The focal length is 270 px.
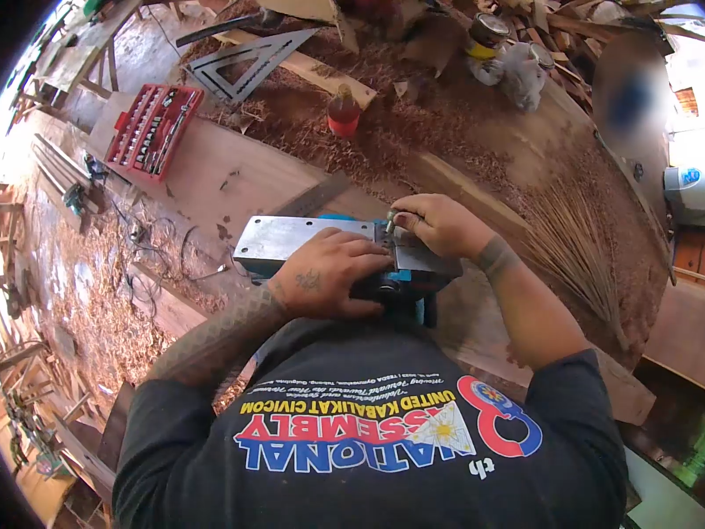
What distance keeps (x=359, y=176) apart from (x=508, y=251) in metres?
0.40

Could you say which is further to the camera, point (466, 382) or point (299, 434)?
point (466, 382)

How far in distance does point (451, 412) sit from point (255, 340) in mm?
255

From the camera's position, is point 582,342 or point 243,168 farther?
point 243,168

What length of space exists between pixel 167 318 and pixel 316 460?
167.6 centimetres

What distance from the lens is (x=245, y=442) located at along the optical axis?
0.17m

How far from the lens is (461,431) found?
0.583ft

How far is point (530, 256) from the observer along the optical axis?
647mm

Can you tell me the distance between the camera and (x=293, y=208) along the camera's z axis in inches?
21.47

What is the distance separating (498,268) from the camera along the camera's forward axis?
1.123 feet

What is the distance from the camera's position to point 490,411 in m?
0.19

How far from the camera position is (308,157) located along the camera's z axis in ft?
2.04

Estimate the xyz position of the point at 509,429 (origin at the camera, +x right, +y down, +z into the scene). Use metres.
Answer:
(0.132, 0.142, 0.173)

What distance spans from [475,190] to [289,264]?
53.3 centimetres

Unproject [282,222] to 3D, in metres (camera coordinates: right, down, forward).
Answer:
(-0.120, -0.072, 0.451)

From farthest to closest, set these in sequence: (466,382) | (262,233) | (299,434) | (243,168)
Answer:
(243,168) → (262,233) → (466,382) → (299,434)

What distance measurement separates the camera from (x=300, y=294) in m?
0.32

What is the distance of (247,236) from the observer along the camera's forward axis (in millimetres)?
420

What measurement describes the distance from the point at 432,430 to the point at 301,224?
362 millimetres

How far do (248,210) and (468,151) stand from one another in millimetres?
567

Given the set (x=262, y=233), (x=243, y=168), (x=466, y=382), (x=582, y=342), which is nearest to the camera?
(x=466, y=382)

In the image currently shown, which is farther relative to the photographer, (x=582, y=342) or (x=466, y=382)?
(x=582, y=342)

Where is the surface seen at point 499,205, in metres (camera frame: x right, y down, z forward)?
(0.393, -0.163, 0.647)
